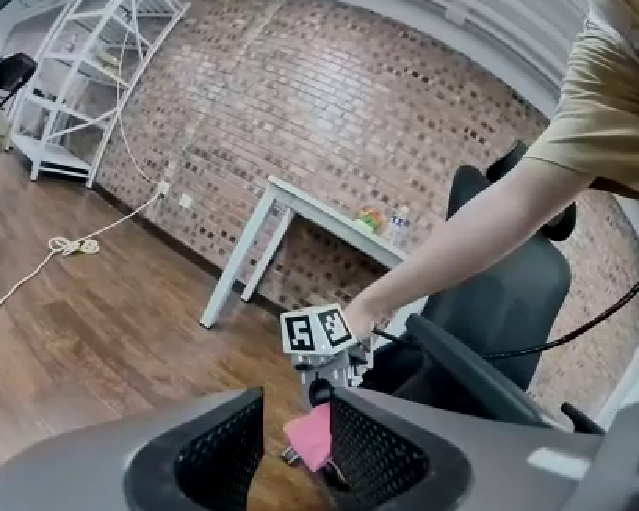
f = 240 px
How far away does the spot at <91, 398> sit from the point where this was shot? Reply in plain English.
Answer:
It's 0.39 m away.
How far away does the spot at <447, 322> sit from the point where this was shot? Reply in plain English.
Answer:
It's 0.44 m away.
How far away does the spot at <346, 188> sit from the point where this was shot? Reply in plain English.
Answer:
It's 1.45 m away.
